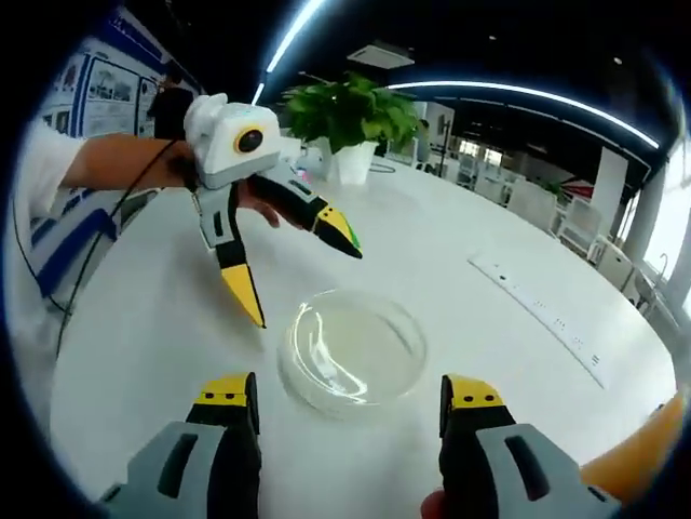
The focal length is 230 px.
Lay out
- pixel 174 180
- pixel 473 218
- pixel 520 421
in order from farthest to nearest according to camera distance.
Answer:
1. pixel 473 218
2. pixel 174 180
3. pixel 520 421

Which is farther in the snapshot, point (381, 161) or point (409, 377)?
point (381, 161)

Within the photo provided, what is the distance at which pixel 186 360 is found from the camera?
0.419ft

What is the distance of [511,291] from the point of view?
0.878 feet

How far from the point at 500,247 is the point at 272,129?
44.6cm

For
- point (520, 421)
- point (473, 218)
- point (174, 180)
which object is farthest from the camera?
point (473, 218)

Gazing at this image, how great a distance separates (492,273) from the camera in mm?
303

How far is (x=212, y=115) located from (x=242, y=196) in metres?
0.097

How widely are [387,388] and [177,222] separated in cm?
40.9

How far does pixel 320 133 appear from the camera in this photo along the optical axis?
49.0 centimetres

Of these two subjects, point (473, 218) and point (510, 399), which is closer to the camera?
point (510, 399)

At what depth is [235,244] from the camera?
157mm

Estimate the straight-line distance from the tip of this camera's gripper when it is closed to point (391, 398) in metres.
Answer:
0.038

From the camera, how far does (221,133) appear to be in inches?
5.19

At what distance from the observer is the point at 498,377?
15.2cm

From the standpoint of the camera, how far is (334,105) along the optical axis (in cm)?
41.9

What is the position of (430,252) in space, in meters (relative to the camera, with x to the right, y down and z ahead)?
(0.111, -0.021, 0.329)

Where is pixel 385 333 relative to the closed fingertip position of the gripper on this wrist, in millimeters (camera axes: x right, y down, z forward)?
(14, 1, 61)

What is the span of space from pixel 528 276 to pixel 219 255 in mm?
435

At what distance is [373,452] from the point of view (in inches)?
4.05

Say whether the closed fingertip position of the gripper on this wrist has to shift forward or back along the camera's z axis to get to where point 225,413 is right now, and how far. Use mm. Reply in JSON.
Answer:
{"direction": "back", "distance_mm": 64}

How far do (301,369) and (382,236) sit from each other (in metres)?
0.248

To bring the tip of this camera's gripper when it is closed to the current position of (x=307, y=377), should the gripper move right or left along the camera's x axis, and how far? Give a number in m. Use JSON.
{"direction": "left", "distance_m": 0.045}

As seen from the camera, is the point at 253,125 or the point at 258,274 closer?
the point at 253,125

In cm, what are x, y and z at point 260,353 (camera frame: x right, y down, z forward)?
(-7.1, 6.4, 15.2)

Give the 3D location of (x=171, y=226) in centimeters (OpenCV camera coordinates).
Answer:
(-31.8, -6.9, 29.5)

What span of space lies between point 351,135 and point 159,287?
470mm
